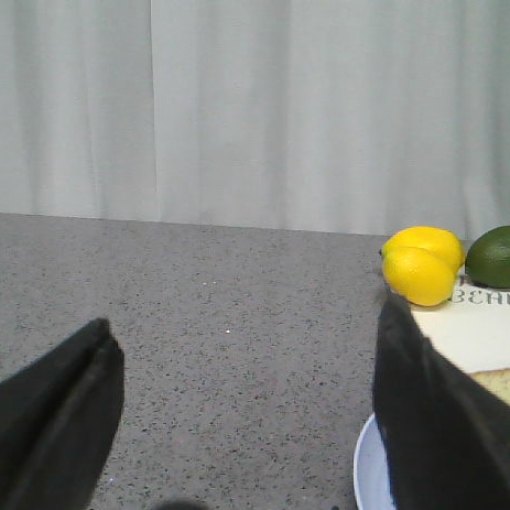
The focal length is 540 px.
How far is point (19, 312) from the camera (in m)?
0.54
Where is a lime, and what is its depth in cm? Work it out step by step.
Pixel: (506, 255)
Edge pixels: (505, 226), (505, 290)
Size in the image = 290 - 226 = 64 px
True size ≈ 7.0 cm
Distance from the camera = focal length × true size / size in the image = 540 × 7.0 / 64 = 59.1 cm
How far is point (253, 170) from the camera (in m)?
0.73
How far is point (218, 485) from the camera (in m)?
0.35
